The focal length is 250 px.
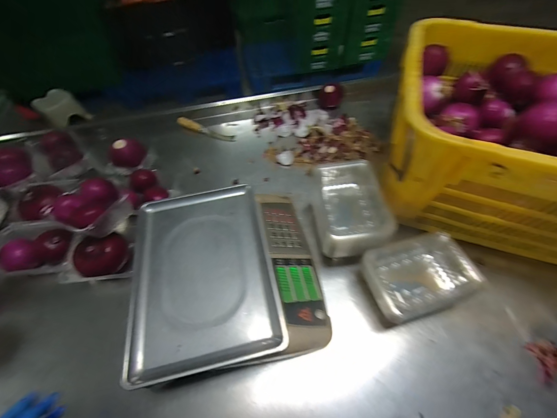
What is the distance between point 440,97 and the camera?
0.548m

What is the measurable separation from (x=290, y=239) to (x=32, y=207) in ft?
2.351

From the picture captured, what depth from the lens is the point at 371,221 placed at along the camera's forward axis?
540 mm

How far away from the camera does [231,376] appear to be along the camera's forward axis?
1.568ft

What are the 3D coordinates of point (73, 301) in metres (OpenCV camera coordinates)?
(-0.504, 0.227, 0.621)

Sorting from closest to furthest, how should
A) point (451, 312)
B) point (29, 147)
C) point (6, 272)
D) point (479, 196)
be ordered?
point (479, 196) < point (451, 312) < point (6, 272) < point (29, 147)

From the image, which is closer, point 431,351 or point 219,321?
point 219,321

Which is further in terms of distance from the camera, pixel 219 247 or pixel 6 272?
pixel 6 272

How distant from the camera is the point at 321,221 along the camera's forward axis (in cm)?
56.4

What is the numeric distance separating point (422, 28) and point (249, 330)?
73.6 centimetres

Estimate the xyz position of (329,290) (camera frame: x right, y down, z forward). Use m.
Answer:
(0.111, 0.177, 0.547)

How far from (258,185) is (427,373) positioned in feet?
1.840

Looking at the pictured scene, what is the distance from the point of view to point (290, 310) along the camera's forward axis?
459mm

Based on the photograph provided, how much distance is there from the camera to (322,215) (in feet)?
1.843

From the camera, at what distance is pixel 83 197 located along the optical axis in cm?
57.9

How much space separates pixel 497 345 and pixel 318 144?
61.9 centimetres

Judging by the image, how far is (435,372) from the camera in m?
0.457

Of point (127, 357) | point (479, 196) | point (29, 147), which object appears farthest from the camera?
point (29, 147)

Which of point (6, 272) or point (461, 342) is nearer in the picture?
point (461, 342)

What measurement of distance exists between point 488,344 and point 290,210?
470mm

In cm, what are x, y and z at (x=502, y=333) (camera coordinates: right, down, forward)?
(43.4, 24.1, 49.0)

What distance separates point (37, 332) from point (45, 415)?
248mm

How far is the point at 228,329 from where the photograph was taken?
417mm
